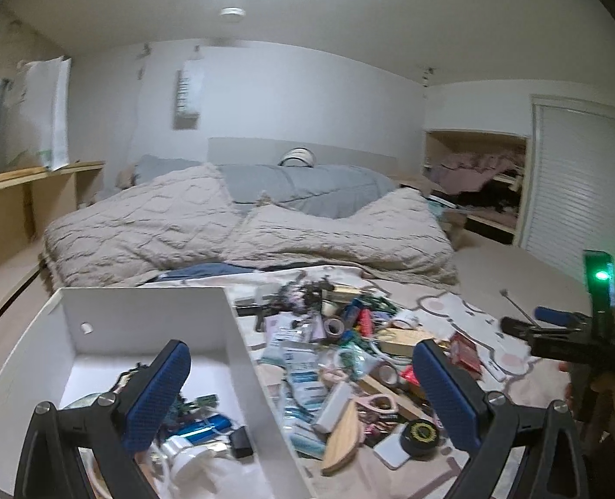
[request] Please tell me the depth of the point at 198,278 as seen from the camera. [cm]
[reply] Approximately 56.7 cm
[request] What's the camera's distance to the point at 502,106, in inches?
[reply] Approximately 39.9 in
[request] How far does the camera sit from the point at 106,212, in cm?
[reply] Approximately 58.6 cm
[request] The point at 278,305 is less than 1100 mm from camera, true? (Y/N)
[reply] Y
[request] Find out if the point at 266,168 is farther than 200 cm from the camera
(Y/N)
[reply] N
